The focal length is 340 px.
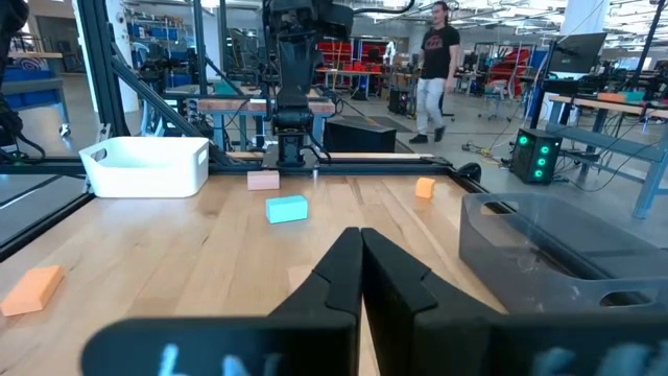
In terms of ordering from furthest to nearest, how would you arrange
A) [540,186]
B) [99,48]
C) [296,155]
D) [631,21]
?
[631,21] → [540,186] → [296,155] → [99,48]

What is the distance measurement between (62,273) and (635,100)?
2.773m

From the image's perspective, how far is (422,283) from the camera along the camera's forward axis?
0.068m

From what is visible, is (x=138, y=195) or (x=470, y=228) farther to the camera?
(x=138, y=195)

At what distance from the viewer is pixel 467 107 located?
14.526ft

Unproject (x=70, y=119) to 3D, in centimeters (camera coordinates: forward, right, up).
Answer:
(260.5, -201.8, 52.4)

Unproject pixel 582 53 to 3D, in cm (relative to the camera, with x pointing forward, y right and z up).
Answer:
(234.9, 179.2, 93.7)

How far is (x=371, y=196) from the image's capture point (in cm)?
65.0

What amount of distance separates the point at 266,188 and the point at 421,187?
30.4 centimetres

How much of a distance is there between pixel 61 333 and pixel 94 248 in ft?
0.530

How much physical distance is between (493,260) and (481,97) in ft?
14.848

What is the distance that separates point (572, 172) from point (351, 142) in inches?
92.47

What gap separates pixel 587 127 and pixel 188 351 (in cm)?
353.2

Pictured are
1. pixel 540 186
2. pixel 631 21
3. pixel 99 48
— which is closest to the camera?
pixel 99 48

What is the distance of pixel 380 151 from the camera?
1941 millimetres

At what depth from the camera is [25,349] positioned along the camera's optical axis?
291 millimetres

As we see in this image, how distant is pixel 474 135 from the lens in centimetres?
372.0

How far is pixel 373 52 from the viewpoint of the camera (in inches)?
168.46

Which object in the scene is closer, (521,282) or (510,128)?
(521,282)

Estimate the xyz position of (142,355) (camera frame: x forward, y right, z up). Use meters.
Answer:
(0.035, -0.020, -0.018)

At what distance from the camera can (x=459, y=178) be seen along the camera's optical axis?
737mm

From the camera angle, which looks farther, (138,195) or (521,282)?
(138,195)

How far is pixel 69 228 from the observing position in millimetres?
495
